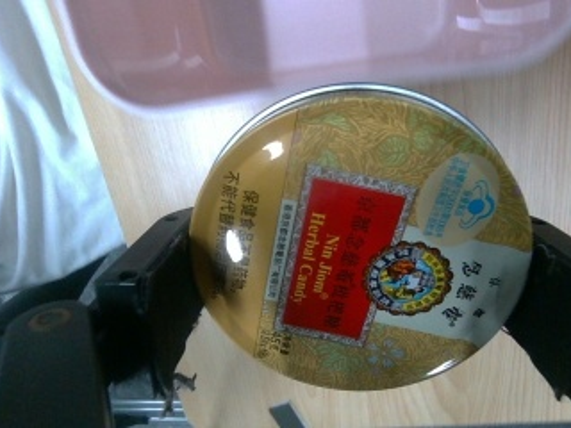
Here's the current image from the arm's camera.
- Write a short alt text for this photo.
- A round gold tin of Nin Jiom Herbal Candy between black gripper fingers above a wooden surface.
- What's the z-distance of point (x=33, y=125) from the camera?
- 0.282 m
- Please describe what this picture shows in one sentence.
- A gripper with black fingers is around a round gold candy tin with a red label, with a pink container and a light wood surface behind it and pale fabric at the left.
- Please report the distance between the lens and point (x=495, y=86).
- 0.231 m
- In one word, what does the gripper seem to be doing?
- Grasping
